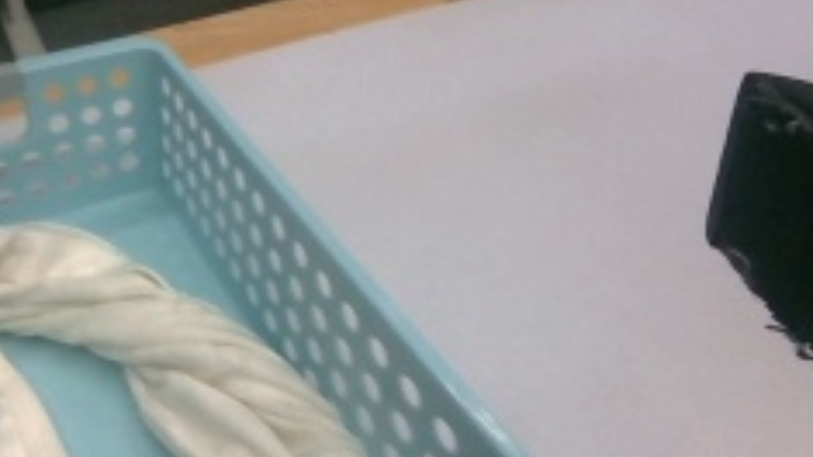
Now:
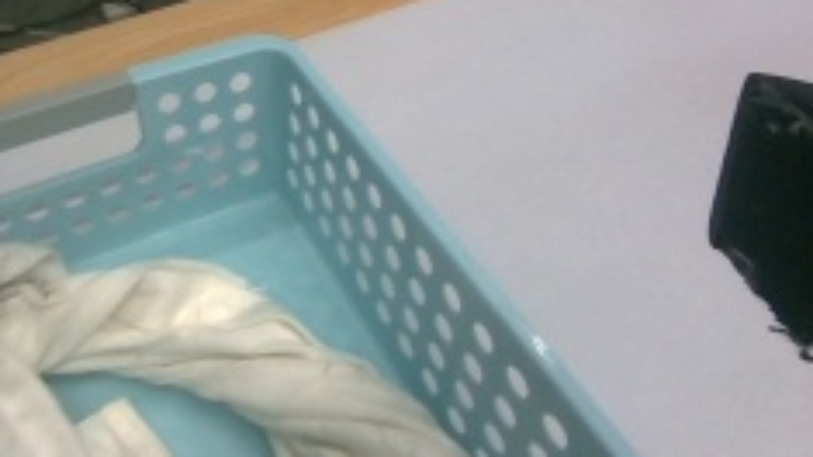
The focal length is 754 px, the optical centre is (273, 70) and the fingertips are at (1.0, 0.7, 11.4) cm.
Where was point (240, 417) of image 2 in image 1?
[100, 357]
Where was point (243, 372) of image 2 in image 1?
[103, 315]
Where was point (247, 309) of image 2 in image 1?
[113, 268]
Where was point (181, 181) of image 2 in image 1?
[65, 171]
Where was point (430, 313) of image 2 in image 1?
[286, 278]
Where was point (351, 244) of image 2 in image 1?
[224, 232]
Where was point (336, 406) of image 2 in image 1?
[180, 333]
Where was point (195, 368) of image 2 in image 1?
[60, 316]
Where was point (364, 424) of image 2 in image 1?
[204, 344]
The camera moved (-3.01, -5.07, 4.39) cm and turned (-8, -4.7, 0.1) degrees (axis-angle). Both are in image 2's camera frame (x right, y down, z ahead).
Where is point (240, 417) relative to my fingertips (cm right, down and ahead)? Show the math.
Same point in image 1: (100, 357)
Lens distortion: small
Corrected for the turn = (100, 357) rotated by (8, 4.7, -0.1) degrees = (170, 239)
Parallax in y = 239 − 417 = -178 px
Pixels from centre = 239 − 70 = 169 px
Depth = (focal length × move down − pixels from centre × move ahead) ÷ parallax = (754 × (-5.07) − 169 × 4.39) ÷ (-178) = (-3822.78 − 741.91) ÷ (-178) = -4564.69 ÷ (-178) = 25.6 cm
Right of the camera = (x − centre x) × depth ÷ focal length = (240 − 273) × 25.6 ÷ 754 = -1.1 cm
Down from the camera = (y − centre y) × depth ÷ focal length = (417 − 70) × 25.6 ÷ 754 = 11.8 cm
Offset = (right, down, depth) − fingertips = (-1.1, 11.8, 25.6) − (1.0, 0.7, 11.4) = (-2.1, 11.1, 14.2) cm
Would the fingertips close on that exact spot? no
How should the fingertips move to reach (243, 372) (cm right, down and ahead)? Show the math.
Same point in image 1: (103, 315)
Lens distortion: small
Corrected for the turn = (103, 315) rotated by (8, 4.7, -0.1) degrees = (172, 200)
Parallax in y = 200 − 372 = -172 px
Pixels from centre = 200 − 70 = 130 px
Depth = (focal length × move down − pixels from centre × move ahead) ÷ parallax = (754 × (-5.07) − 130 × 4.39) ÷ (-172) = (-3822.78 − 570.7) ÷ (-172) = -4393.48 ÷ (-172) = 25.5 cm
Right of the camera = (x − centre x) × depth ÷ focal length = (243 − 273) × 25.5 ÷ 754 = -1.0 cm
Down from the camera = (y − centre y) × depth ÷ focal length = (372 − 70) × 25.5 ÷ 754 = 10.2 cm
Offset = (right, down, depth) − fingertips = (-1.0, 10.2, 25.5) − (1.0, 0.7, 11.4) = (-2.0, 9.5, 14.1) cm
Would the fingertips close on that exact spot? no
